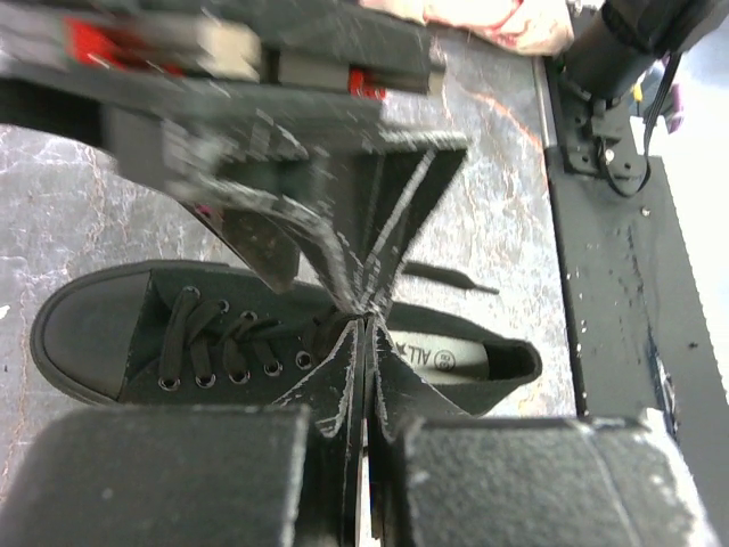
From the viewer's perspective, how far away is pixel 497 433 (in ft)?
0.107

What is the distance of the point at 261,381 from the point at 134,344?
0.204ft

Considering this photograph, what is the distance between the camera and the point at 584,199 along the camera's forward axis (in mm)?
359

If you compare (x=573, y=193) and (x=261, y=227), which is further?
(x=573, y=193)

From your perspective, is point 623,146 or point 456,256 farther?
point 623,146

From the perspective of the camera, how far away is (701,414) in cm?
30.6

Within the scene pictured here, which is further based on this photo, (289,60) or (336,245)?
(336,245)

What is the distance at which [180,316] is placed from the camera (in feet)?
0.713

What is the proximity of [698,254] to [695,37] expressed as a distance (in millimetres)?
164

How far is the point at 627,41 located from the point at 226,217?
34.2cm

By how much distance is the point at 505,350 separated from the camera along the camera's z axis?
0.232m

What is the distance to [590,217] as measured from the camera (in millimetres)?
354

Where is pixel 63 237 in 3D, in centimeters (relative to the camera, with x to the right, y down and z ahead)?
(-18.6, -2.3, 26.7)

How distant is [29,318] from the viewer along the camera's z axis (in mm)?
248

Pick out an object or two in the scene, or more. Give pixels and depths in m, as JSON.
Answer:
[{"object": "small pale label", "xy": [439, 356], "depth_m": 0.268}]

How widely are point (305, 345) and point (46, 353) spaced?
4.69 inches

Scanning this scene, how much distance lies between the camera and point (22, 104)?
101mm

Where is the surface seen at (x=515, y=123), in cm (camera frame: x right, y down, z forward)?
(12.2, -12.8, 37.5)
